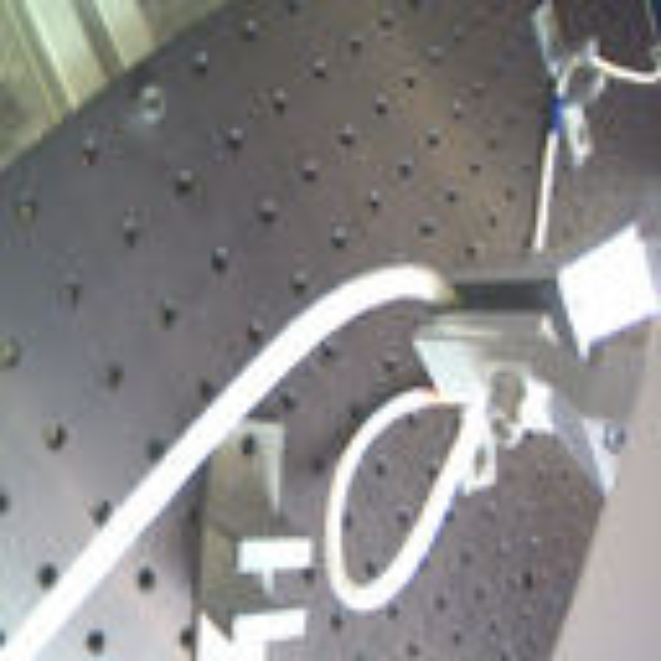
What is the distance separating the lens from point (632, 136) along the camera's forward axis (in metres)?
0.432

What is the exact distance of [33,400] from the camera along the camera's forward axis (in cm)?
15.4

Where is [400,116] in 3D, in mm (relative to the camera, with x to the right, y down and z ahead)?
(35, -76, 249)

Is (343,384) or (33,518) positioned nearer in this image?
(33,518)

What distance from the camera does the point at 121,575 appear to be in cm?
17.0

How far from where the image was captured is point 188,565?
0.185 metres

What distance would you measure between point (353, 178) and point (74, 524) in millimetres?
152

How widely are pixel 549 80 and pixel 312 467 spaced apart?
0.265 meters

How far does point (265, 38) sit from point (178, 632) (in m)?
0.175

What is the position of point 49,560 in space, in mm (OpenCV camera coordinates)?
(-90, 56, 155)

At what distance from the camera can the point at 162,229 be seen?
180 mm

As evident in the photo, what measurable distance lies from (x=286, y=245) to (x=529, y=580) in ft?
0.779

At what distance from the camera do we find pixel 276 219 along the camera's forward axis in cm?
20.8

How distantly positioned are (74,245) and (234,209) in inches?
2.38

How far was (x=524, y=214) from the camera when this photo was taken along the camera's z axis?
0.312 m

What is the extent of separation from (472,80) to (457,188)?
0.171 ft

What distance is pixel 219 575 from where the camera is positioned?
188 mm

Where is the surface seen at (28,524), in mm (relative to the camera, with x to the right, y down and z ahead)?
(-94, 46, 152)

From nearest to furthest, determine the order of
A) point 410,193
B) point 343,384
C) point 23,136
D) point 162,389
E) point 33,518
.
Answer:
point 33,518
point 162,389
point 343,384
point 410,193
point 23,136

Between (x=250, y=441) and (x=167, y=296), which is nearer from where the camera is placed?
(x=167, y=296)

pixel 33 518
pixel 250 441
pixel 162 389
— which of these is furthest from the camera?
pixel 250 441

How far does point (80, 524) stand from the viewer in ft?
0.531

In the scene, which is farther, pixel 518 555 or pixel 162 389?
pixel 518 555
